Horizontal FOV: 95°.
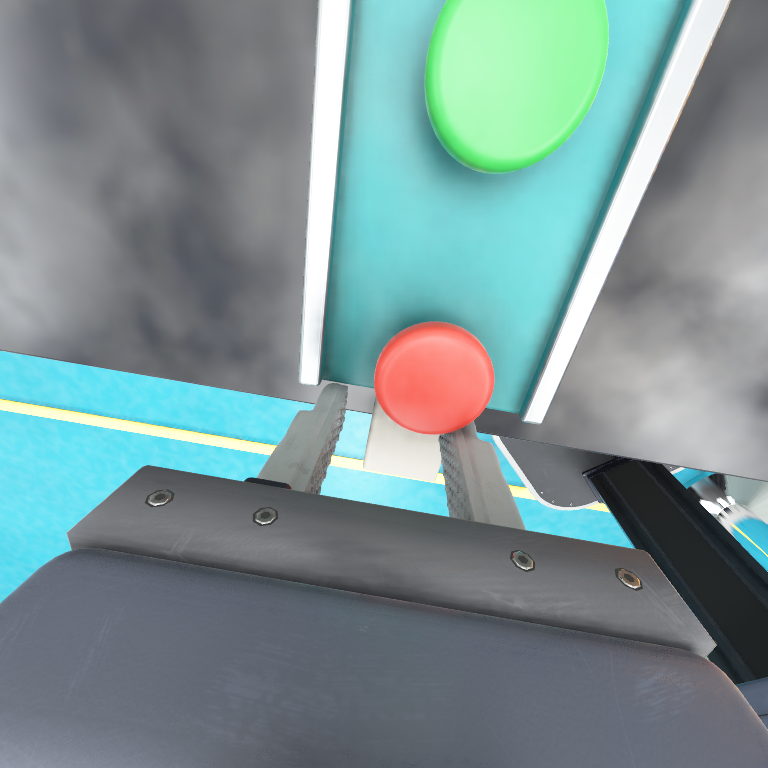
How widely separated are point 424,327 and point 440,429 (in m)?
0.040

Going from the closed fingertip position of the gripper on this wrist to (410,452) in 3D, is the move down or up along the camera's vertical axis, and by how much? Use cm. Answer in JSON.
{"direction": "down", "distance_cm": 2.1}

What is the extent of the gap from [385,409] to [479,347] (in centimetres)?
4.1

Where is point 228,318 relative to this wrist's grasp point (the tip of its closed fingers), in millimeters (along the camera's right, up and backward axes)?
(-86, 48, -19)

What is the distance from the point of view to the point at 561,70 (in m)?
0.084

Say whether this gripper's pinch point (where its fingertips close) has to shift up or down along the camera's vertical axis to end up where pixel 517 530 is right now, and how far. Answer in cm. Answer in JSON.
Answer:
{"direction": "down", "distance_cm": 1.8}

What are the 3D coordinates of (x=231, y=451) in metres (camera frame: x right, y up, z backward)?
(-0.584, -0.259, -1.336)

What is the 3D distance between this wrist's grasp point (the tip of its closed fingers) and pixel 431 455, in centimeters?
3.3

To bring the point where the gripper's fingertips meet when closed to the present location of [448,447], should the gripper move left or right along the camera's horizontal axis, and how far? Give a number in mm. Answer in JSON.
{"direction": "right", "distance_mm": 21}

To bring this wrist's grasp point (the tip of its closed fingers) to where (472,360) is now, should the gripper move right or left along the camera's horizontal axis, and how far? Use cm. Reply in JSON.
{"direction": "right", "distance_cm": 2.5}

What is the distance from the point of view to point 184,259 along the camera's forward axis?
170 mm

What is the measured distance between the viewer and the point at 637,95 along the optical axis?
0.107 meters

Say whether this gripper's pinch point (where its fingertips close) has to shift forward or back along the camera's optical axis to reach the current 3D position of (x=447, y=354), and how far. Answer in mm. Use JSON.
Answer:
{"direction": "back", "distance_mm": 44}

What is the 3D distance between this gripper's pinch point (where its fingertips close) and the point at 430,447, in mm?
29

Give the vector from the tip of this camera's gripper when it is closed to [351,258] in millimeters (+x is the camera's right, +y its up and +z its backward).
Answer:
(-17, 61, 30)

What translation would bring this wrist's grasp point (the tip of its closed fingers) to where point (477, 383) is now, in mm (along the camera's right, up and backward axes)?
(28, 14, 40)

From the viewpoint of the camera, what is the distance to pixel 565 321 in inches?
5.22

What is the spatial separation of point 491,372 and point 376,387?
41 mm

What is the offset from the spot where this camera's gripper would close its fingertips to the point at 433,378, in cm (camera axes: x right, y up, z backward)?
(1.3, 1.5, 4.0)

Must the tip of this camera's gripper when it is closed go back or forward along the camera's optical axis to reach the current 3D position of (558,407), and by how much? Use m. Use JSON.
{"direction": "forward", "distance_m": 0.031}
